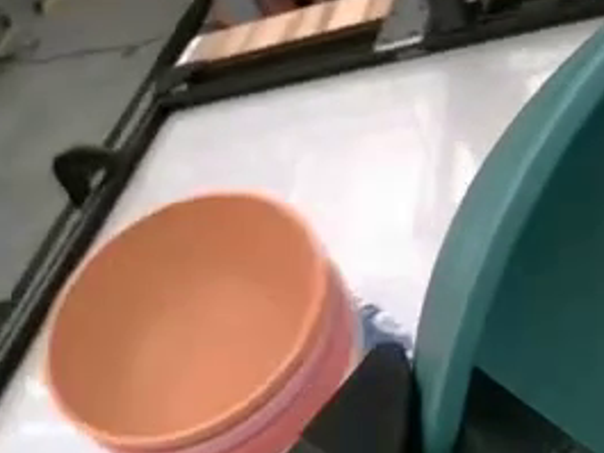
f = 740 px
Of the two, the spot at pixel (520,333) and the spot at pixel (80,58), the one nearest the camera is the spot at pixel (520,333).
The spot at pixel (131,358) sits 38 centimetres from the camera.
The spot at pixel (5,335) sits 66 centimetres from the camera.
